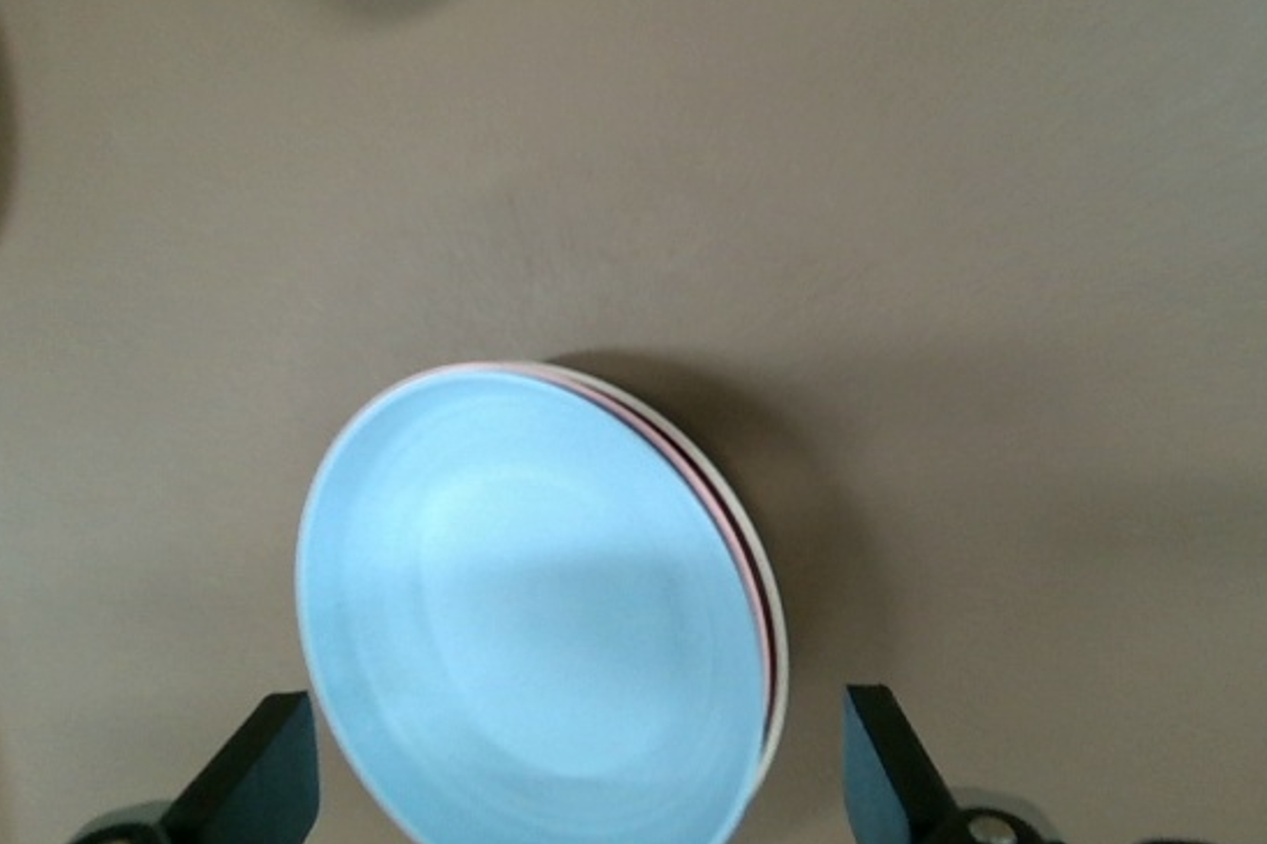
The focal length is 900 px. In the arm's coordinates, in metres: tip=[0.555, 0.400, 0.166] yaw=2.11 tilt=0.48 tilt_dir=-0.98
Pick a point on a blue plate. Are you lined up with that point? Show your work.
Blue plate: at (530, 630)
Where the gripper would land: (821, 493)
Gap right in the picture ≈ -0.107 m
Gap up in the picture ≈ -0.063 m
Picture right, in the arm's axes = (cos(yaw), sin(yaw)) = (cos(2.11), sin(2.11)) = (-0.513, 0.858)
Picture up, in the arm's axes = (-sin(yaw), cos(yaw)) = (-0.858, -0.513)
Move = gap right × picture right + gap up × picture up = -0.107 × (-0.513, 0.858) + (-0.063) × (-0.858, -0.513) = (0.109, -0.059) m
Goal = tip + move = (0.555, 0.400) + (0.109, -0.059) = (0.664, 0.341) m
Distance to move = √(0.109² + (-0.059)²) = 0.124 m
Lined up (within 0.02 m)? 0.124 ≥ 0.02, so no
